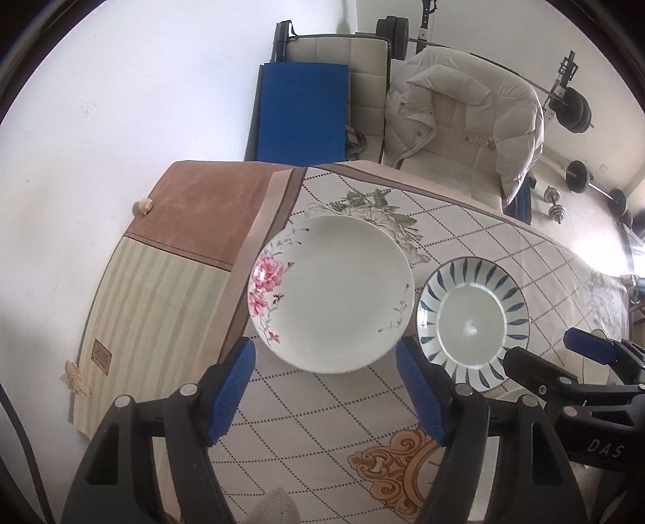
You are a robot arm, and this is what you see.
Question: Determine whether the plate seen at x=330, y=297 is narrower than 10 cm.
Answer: No

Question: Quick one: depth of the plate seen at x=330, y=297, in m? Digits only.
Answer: 0.326

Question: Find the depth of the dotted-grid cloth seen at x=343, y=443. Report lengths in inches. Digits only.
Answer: 10.0

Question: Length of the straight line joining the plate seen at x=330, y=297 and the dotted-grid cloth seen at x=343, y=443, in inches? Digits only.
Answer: 7.6

